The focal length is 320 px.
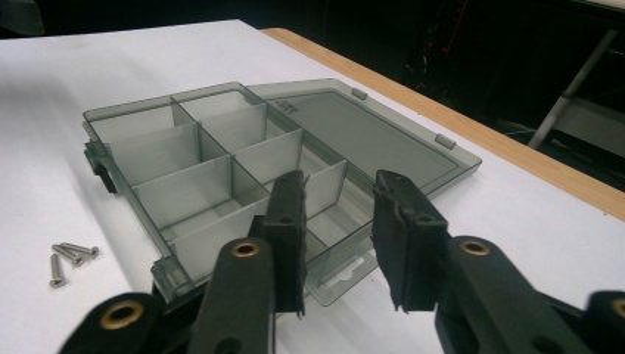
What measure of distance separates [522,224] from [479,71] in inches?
60.12

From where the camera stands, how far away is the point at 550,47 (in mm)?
1356

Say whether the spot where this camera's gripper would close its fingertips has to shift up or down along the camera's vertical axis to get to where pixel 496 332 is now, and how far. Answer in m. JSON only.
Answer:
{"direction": "down", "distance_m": 0.017}

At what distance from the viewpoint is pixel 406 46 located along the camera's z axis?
1463 millimetres

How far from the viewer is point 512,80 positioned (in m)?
1.47

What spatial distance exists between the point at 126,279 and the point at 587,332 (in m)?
0.20

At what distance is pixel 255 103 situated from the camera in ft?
0.95

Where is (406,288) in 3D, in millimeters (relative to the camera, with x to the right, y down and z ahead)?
(22, 27, 76)

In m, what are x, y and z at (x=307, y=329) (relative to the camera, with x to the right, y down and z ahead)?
(-0.003, 0.083, 0.174)

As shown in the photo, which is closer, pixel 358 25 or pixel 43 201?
pixel 43 201

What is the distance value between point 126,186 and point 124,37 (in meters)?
0.38

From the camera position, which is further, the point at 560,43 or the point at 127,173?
the point at 560,43

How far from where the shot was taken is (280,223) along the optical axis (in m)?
0.07

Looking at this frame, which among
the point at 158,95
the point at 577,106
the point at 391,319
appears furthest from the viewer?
the point at 577,106

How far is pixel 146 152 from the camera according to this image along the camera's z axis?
0.23 meters

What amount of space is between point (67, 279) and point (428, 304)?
0.20 meters

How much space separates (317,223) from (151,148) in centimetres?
13.0

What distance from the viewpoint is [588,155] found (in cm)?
157.5

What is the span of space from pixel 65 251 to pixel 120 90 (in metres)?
0.22

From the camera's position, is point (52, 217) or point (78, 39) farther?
point (78, 39)

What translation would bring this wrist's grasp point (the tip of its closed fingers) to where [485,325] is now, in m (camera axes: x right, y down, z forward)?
(0.019, 0.017, -0.062)

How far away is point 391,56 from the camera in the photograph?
1.48 m

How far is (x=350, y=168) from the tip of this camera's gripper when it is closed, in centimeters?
11.5

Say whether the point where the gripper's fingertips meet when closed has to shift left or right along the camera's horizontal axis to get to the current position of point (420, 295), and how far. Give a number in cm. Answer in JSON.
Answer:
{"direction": "right", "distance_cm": 1.7}

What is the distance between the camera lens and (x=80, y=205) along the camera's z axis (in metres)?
0.22

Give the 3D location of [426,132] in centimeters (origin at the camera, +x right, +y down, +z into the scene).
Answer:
(12.3, -4.8, 34.4)

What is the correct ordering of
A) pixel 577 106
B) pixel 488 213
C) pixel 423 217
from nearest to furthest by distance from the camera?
1. pixel 423 217
2. pixel 488 213
3. pixel 577 106
